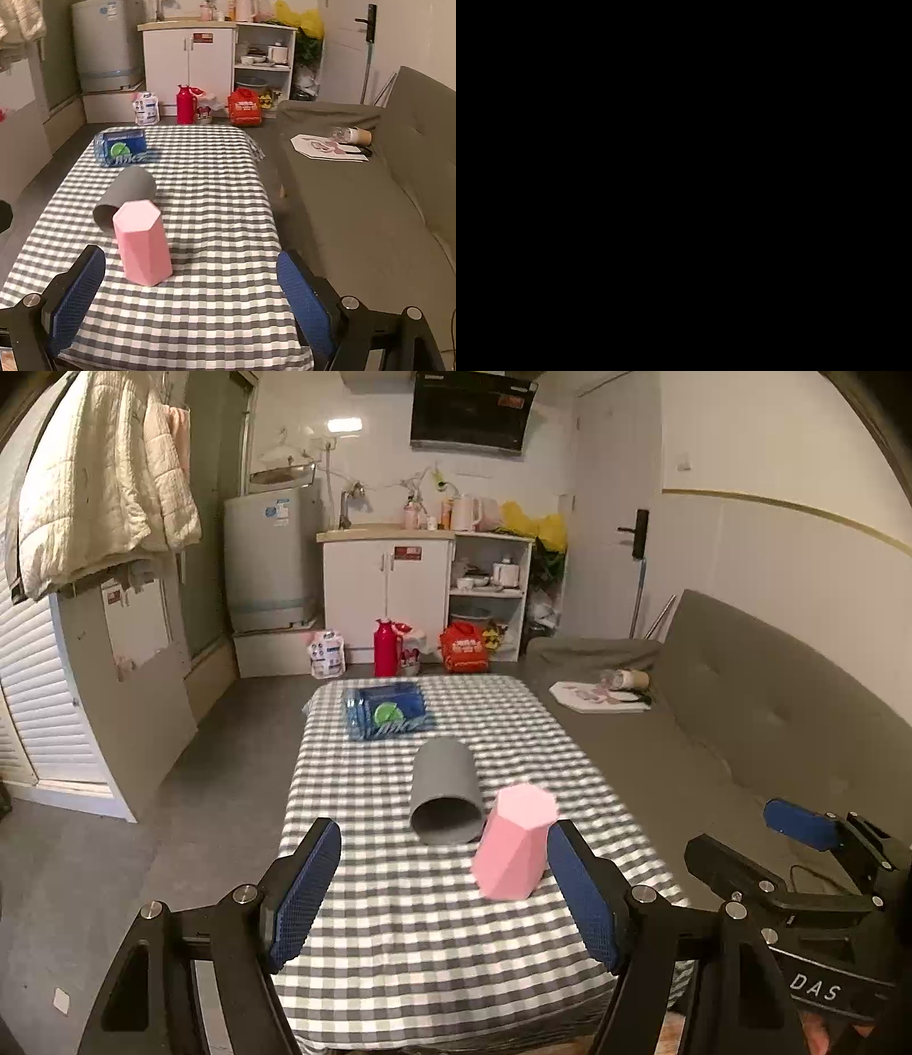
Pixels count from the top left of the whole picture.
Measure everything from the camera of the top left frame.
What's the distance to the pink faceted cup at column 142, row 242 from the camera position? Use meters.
Maybe 0.250 m.
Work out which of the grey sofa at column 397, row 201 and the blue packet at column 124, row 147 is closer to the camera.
Going with the blue packet.
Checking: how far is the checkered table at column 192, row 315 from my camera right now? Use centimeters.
Approximately 26.4 cm.
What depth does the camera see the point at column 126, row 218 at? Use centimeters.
Roughly 25.5 cm.
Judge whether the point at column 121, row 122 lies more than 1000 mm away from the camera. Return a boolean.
true
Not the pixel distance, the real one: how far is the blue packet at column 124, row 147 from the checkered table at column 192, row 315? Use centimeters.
Just about 35.2 cm.
